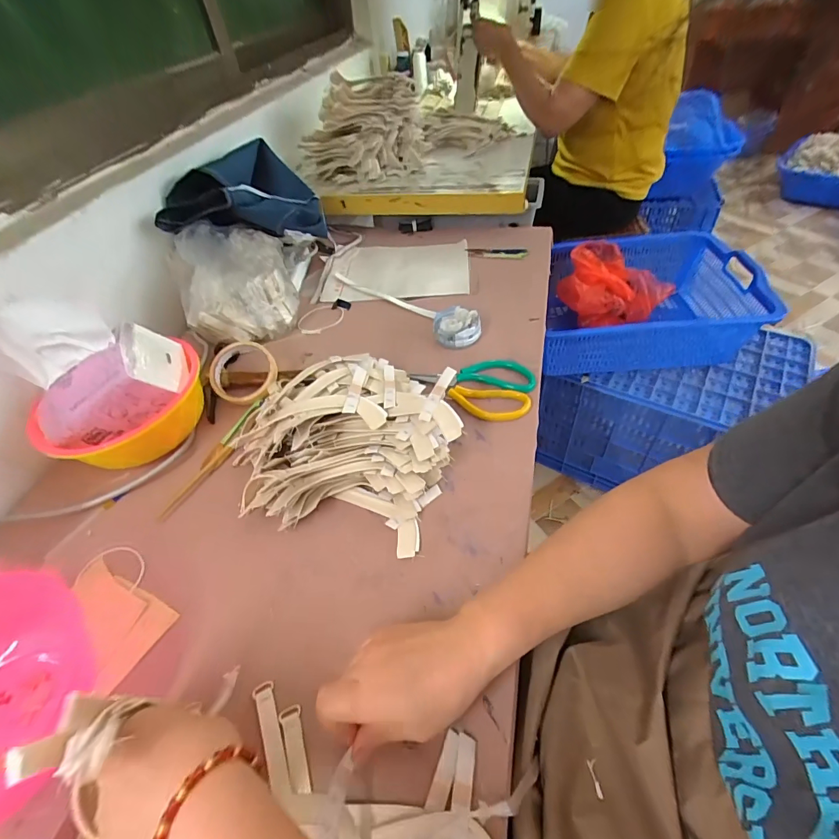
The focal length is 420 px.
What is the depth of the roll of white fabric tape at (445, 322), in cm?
70.2
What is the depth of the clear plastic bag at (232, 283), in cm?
64.3
